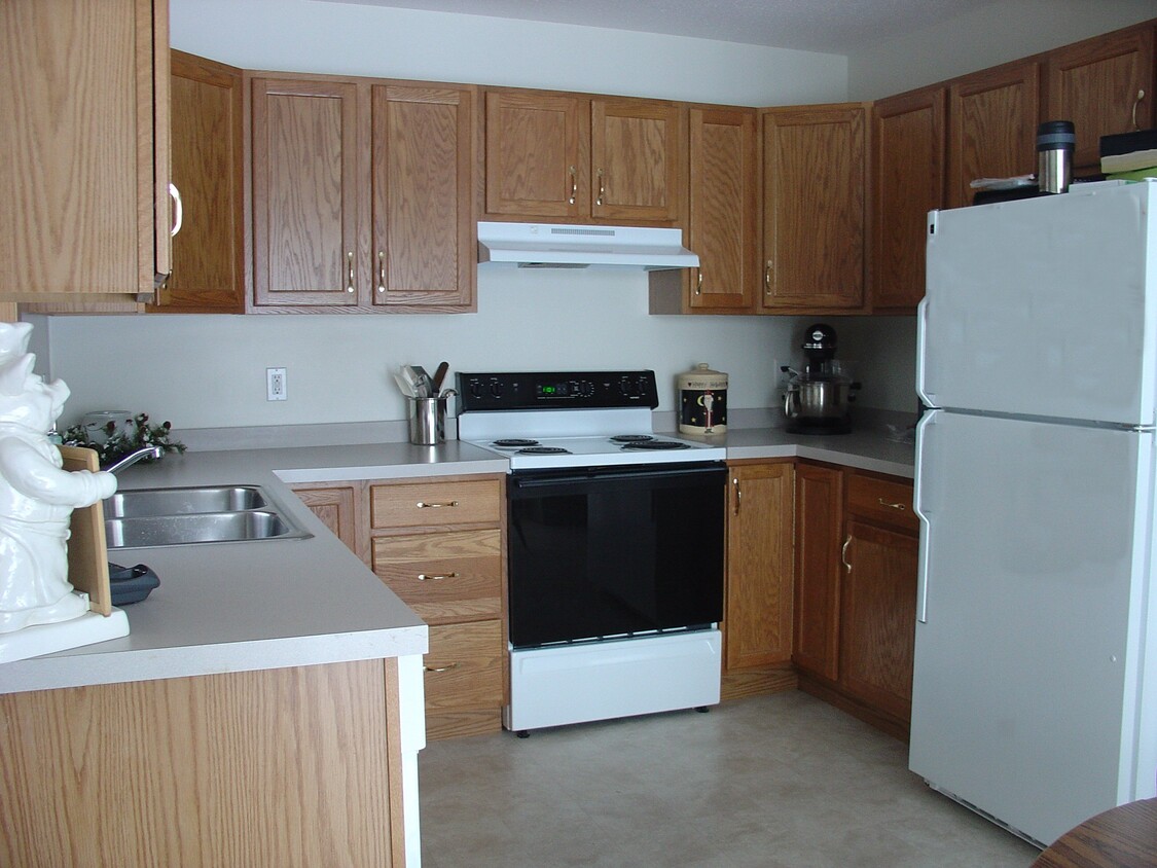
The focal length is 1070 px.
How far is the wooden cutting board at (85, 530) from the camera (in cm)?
138.9
